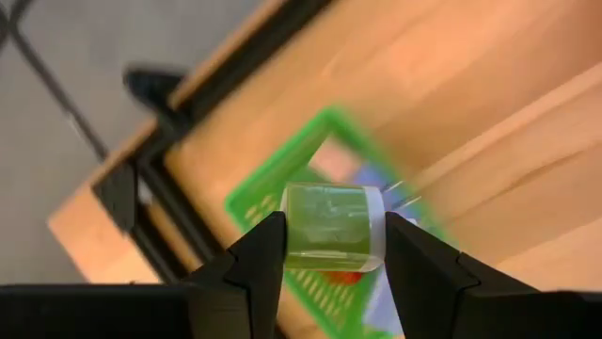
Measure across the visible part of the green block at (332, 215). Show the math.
Physical size ≈ 3.0 cm
Opposite edges: (331, 270), (334, 183)
Size in pixels = √((334 - 331)² + (270 - 183)²) = 87 px
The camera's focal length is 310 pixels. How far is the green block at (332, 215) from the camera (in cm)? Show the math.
Distance = focal length · physical size / size in pixels = 310 · 3.0 / 87 = 10.7 cm
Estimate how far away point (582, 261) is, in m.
0.222
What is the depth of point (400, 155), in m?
0.242
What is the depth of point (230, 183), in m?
0.288
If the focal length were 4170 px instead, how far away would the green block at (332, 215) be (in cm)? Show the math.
Distance = focal length · physical size / size in pixels = 4170 · 3.0 / 87 = 143.8 cm
